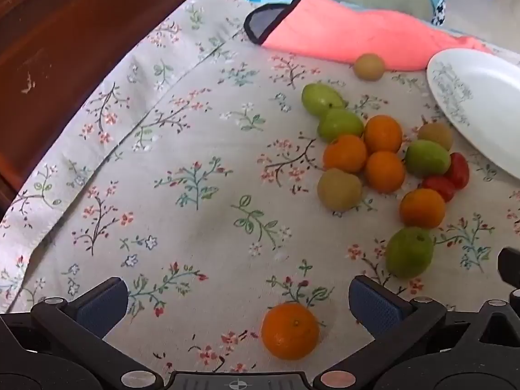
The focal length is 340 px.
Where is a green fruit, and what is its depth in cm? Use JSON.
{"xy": [410, 250], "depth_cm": 17.7}
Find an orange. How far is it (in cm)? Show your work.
Location: (290, 330)
Edge pixels: (264, 346), (314, 317)
Apparent size = sqrt((314 - 264)^2 + (346 - 317)^2) = 58 px
Physical size ≈ 3.0 cm
Distance = focal length * physical size / apparent size = 340 * 3.0 / 58 = 17.6 cm
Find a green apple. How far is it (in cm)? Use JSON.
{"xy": [318, 97], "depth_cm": 26.0}
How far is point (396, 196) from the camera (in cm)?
22.8
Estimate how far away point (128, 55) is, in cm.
30.3
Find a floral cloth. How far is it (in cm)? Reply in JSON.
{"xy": [179, 181], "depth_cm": 25.2}
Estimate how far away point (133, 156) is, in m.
0.275
